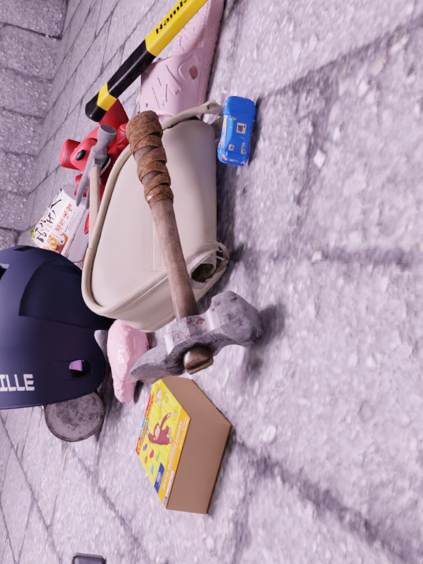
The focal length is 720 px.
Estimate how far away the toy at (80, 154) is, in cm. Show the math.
Edge pixels: (118, 100), (85, 233)
Actual size across the line of sight ≈ 22.4 cm
Apparent size = √((118 − 85)² + (233 − 100)²) = 137 px
Distance = focal length × actual size ÷ apparent size = 720 × 22.4 ÷ 137 = 117.7 cm
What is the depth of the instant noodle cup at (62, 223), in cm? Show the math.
Edge pixels: (71, 185), (72, 261)
Actual size across the line of sight ≈ 15.3 cm
Apparent size = √((72 − 71)² + (261 − 185)²) = 76 px
Distance = focal length × actual size ÷ apparent size = 720 × 15.3 ÷ 76 = 144.9 cm
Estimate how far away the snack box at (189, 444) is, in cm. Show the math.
Edge pixels: (197, 386), (166, 508)
Actual size across the line of sight ≈ 12.4 cm
Apparent size = √((197 − 166)² + (508 − 386)²) = 126 px
Distance = focal length × actual size ÷ apparent size = 720 × 12.4 ÷ 126 = 70.9 cm
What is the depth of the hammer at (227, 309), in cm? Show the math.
Edge pixels: (148, 110), (155, 382)
Actual size across the line of sight ≈ 26.7 cm
Apparent size = √((155 − 148)² + (382 − 110)²) = 272 px
Distance = focal length × actual size ÷ apparent size = 720 × 26.7 ÷ 272 = 70.7 cm
